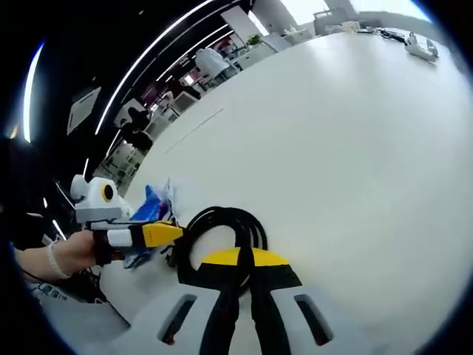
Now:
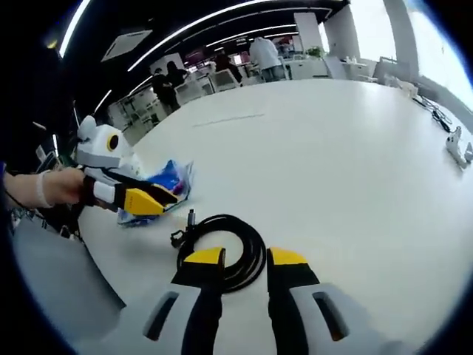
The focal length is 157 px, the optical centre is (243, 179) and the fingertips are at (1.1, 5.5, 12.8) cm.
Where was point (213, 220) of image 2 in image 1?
[197, 220]
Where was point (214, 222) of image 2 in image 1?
[200, 221]
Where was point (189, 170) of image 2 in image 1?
[167, 187]
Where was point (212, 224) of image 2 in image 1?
[199, 226]
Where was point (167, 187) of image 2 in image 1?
[153, 214]
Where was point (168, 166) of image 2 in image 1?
[147, 193]
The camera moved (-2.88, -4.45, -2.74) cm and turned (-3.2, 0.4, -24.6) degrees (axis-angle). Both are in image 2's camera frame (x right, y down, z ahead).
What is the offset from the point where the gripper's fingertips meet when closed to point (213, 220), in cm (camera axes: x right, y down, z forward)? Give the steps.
In image 1: (197, 220)
Lens distortion: small
With the camera's turn undone = (197, 220) rotated by (3.2, -0.4, 24.6) degrees = (185, 188)
Shift in y = 188 − 220 = -32 px
Pixels from centre = 188 − 179 = 9 px
Depth = (focal length × move down − pixels from centre × move ahead) ÷ shift = (157 × (-4.45) − 9 × (-2.74)) ÷ (-32) = (-698.65 − (-24.66)) ÷ (-32) = -673.99 ÷ (-32) = 21.1 cm
Right of the camera ≈ -4.3 cm
Down from the camera ≈ 5.8 cm
Offset = (right, down, depth) − fingertips = (-4.3, 5.8, 21.1) − (1.1, 5.5, 12.8) = (-5.4, 0.3, 8.3) cm
If I closed now, would that point be between the fingertips? no
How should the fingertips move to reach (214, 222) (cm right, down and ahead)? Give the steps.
In image 1: (200, 221)
Lens distortion: small
With the camera's turn undone = (200, 221) rotated by (3.2, -0.4, 24.6) degrees = (188, 190)
Shift in y = 190 − 222 = -32 px
Pixels from centre = 190 − 179 = 11 px
Depth = (focal length × move down − pixels from centre × move ahead) ÷ shift = (157 × (-4.45) − 11 × (-2.74)) ÷ (-32) = (-698.65 − (-30.14)) ÷ (-32) = -668.51 ÷ (-32) = 20.9 cm
Right of the camera ≈ -4.0 cm
Down from the camera ≈ 5.9 cm
Offset = (right, down, depth) − fingertips = (-4.0, 5.9, 20.9) − (1.1, 5.5, 12.8) = (-5.1, 0.4, 8.1) cm
If I closed now, would that point be between the fingertips? no
